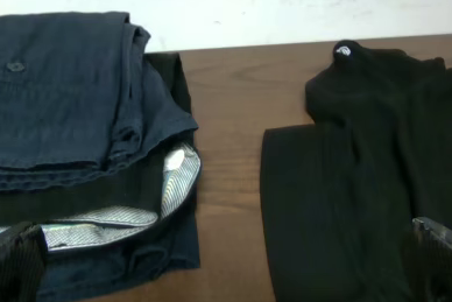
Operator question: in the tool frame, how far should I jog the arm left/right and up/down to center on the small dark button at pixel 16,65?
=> 17.8cm left / 3.9cm down
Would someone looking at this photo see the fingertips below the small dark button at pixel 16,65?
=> yes
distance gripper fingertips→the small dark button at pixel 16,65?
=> 29.5cm
